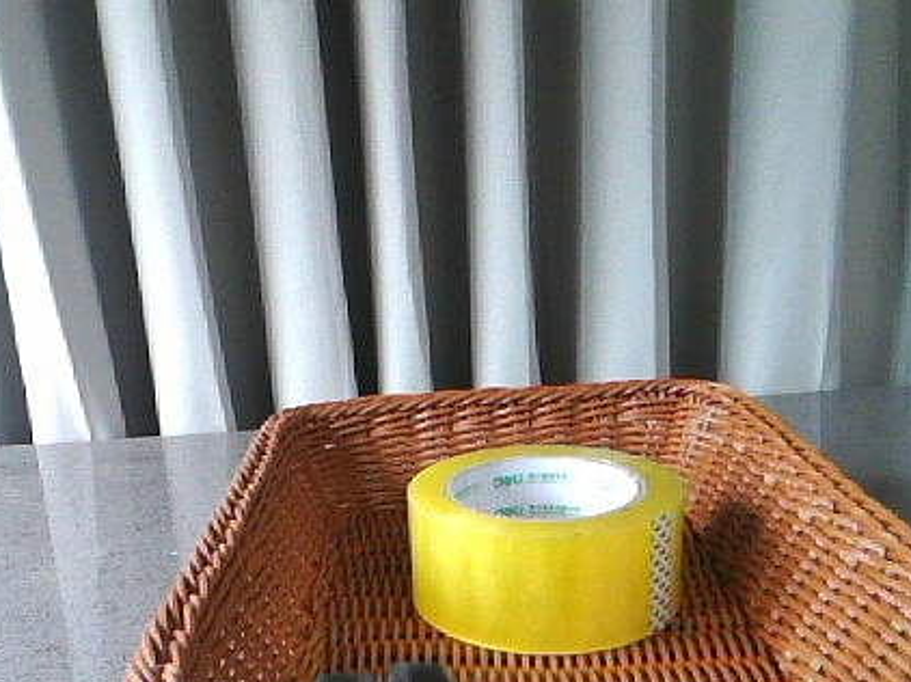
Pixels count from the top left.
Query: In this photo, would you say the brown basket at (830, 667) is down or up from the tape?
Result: down
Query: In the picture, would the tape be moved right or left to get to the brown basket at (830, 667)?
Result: right
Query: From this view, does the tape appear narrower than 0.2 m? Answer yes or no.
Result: Yes.
